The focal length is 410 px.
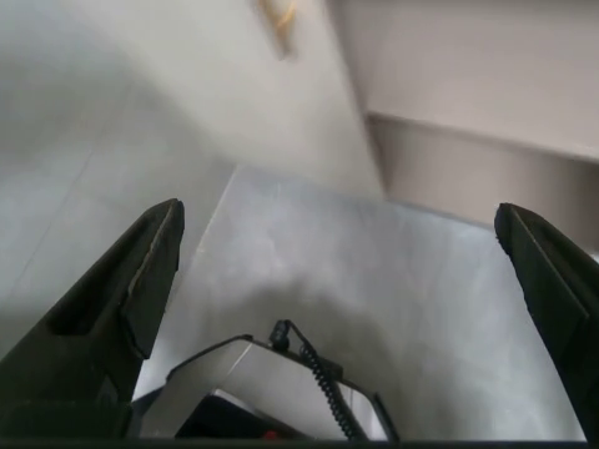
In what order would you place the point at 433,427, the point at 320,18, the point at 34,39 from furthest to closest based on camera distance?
1. the point at 433,427
2. the point at 34,39
3. the point at 320,18

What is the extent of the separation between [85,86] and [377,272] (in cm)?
58.6

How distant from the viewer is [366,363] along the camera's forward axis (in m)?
0.806

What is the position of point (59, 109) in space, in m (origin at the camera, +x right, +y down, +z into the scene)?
(-0.319, -0.154, 0.552)

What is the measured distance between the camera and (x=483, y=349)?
707mm

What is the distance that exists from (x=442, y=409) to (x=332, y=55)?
2.198ft

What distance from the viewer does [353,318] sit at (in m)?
0.838

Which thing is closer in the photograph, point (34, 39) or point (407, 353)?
point (34, 39)

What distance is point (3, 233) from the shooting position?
551mm

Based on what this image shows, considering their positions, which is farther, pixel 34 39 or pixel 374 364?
pixel 374 364

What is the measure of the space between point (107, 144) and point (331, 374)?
51.5 centimetres

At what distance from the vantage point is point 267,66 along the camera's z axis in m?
0.398

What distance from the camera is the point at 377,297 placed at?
2.687 ft

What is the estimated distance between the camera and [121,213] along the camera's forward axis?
0.693m

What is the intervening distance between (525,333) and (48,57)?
2.715 ft

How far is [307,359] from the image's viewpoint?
69.4cm

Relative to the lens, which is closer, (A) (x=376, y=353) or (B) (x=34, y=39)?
(B) (x=34, y=39)

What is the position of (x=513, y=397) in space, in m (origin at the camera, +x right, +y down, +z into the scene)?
(0.372, 0.300, 0.690)

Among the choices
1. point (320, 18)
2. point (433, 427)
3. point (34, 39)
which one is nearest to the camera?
point (320, 18)

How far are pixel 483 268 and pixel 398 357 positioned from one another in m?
0.235

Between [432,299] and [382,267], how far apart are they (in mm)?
113

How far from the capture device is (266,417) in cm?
64.7

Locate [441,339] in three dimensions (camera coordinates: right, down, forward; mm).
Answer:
(264, 214, 744)
